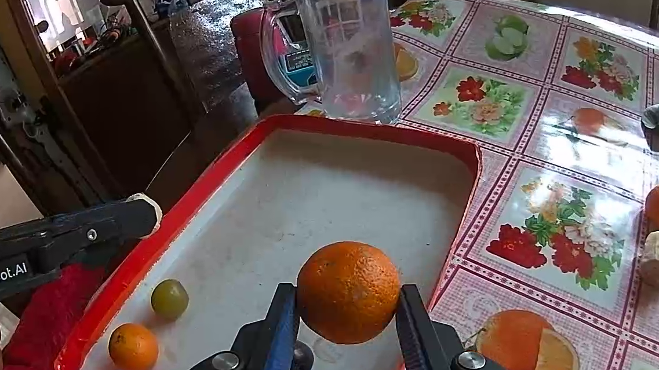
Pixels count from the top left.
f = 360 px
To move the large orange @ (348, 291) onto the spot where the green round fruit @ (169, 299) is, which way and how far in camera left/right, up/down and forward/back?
Left: 12 cm, down: 4 cm and forward: 11 cm
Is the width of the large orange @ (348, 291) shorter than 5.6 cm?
Yes
